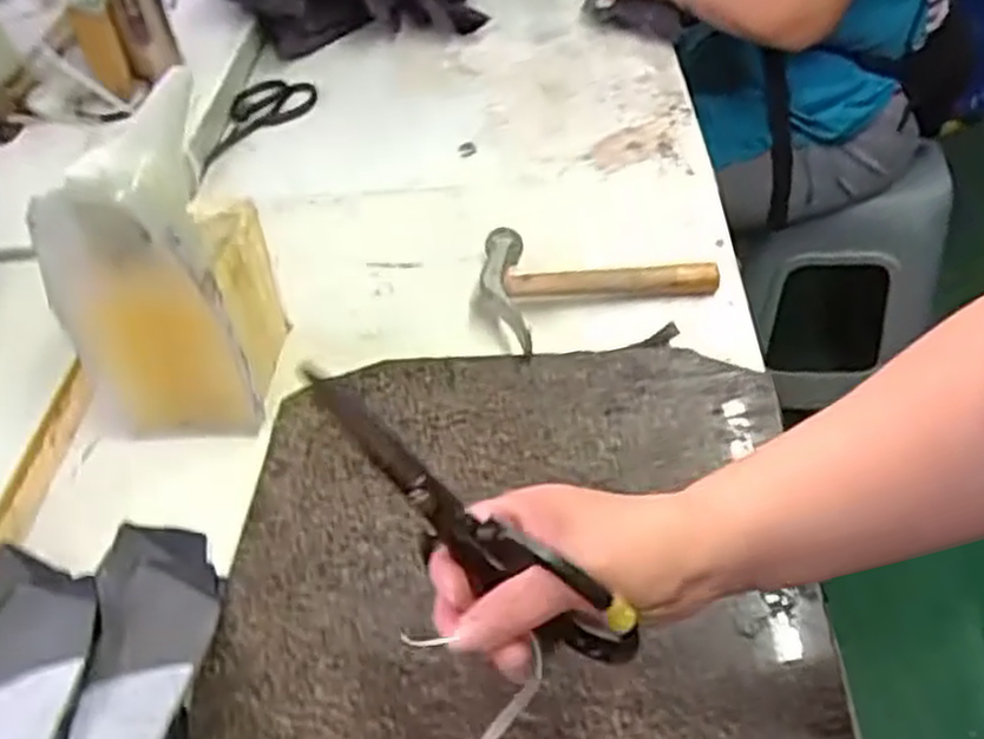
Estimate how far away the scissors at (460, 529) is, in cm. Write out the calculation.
Edges: (313, 396), (638, 649)
True size across the view ≈ 17.4 cm
Size in the image = √((638 − 313)² + (649 − 396)²) = 412 px
Focal length ≈ 870 px
Depth = focal length × true size / size in the image = 870 × 17.4 / 412 = 36.7 cm
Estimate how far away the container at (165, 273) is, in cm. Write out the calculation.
Edges: (119, 126), (252, 434)
True size across the view ≈ 23.0 cm
Size in the image = √((252 − 119)² + (434 − 126)²) = 335 px
Depth = focal length × true size / size in the image = 870 × 23.0 / 335 = 59.7 cm
